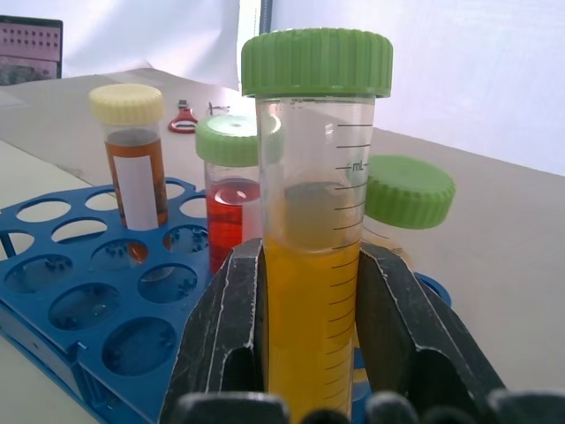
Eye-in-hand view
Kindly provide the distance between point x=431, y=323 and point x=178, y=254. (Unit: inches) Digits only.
6
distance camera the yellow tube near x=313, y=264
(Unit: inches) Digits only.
3
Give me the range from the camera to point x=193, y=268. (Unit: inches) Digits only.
7
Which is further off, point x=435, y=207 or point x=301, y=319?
point x=435, y=207
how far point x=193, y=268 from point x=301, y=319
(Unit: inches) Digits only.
4
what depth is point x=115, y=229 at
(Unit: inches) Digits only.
8
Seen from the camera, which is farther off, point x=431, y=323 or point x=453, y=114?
point x=453, y=114
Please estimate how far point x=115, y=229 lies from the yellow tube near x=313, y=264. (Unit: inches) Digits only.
6
